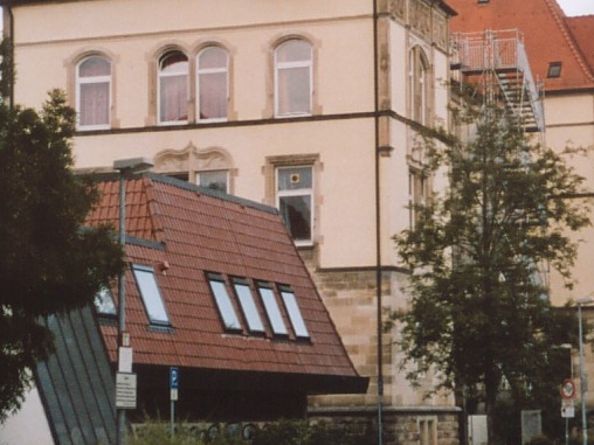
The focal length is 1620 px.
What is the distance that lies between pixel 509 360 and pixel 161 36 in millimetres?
15747

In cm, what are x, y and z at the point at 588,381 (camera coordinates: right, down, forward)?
(1240, 677, 6886)

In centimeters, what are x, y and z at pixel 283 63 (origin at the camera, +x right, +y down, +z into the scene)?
(-41, -476, 4863)

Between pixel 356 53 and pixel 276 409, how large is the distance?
47.7 ft

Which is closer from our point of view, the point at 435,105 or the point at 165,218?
the point at 165,218

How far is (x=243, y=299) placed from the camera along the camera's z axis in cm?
3538

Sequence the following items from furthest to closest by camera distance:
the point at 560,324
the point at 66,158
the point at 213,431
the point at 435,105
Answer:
the point at 435,105
the point at 560,324
the point at 213,431
the point at 66,158

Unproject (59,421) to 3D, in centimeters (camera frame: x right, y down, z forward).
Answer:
(-389, 325, 2699)

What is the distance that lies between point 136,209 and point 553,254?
12821 mm

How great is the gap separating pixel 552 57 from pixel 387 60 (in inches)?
1057

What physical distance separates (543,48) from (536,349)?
110 feet

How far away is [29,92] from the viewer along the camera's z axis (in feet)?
168

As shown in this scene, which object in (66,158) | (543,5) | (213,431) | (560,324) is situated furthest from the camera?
(543,5)

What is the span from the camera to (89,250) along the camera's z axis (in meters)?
20.8

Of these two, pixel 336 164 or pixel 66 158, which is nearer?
pixel 66 158

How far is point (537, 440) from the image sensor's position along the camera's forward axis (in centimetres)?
4568

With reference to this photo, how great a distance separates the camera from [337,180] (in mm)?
47270

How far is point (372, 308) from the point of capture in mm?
46067

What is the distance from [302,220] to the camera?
1875 inches

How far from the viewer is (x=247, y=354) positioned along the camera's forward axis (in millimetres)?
33747

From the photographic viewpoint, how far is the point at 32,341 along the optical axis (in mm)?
20639

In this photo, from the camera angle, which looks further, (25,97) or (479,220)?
(25,97)

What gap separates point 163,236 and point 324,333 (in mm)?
6881
